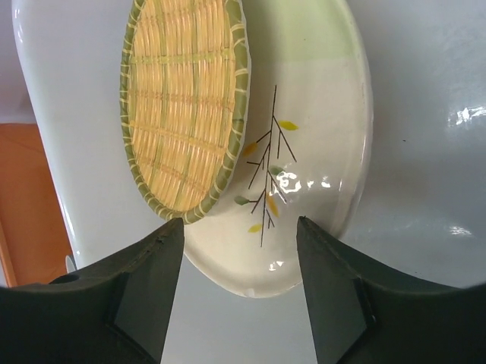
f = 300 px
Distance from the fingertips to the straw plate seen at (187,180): 3 inches.
